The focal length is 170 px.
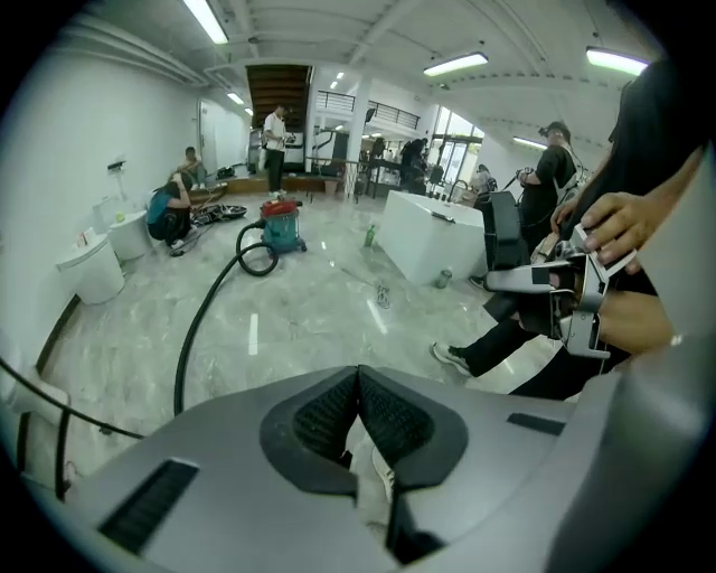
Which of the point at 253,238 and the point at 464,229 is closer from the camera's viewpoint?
the point at 464,229

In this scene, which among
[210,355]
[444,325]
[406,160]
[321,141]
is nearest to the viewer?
[210,355]

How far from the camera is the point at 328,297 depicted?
42.34 inches

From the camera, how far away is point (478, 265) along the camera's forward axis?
4.727 ft

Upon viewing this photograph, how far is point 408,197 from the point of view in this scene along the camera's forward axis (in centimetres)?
144.8

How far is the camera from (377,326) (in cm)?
96.4

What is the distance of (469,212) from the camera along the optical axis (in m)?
1.737

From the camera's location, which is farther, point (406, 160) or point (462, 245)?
point (406, 160)

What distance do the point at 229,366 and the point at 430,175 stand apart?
512.3cm

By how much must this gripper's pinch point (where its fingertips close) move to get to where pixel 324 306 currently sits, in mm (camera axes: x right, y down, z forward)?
(-203, 85, 908)

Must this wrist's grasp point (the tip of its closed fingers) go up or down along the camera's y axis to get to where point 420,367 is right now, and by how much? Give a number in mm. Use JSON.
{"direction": "down", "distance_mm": 382}

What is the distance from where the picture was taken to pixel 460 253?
48.77 inches

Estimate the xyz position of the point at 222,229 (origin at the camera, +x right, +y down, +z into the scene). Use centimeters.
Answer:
(-150.5, -59.9, 155.3)

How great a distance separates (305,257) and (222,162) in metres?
5.109

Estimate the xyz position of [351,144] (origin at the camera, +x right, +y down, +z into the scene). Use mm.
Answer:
(-105, -2887, 2943)

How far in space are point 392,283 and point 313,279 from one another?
58.8 centimetres

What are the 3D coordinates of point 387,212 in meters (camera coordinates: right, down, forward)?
(0.301, -0.701, 1.571)

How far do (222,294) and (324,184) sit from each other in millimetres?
3164

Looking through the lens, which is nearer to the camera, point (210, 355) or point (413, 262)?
point (210, 355)

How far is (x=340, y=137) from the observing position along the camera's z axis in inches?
118.39

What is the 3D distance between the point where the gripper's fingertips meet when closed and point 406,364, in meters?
0.818

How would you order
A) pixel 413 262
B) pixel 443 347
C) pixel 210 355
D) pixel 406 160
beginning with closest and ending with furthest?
pixel 210 355
pixel 443 347
pixel 413 262
pixel 406 160

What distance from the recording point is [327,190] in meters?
3.268

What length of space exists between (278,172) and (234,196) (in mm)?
978

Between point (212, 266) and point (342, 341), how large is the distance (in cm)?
119.3

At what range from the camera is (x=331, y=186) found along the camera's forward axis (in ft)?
10.628

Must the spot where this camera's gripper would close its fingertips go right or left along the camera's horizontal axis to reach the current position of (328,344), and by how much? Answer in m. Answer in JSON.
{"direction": "left", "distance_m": 0.154}
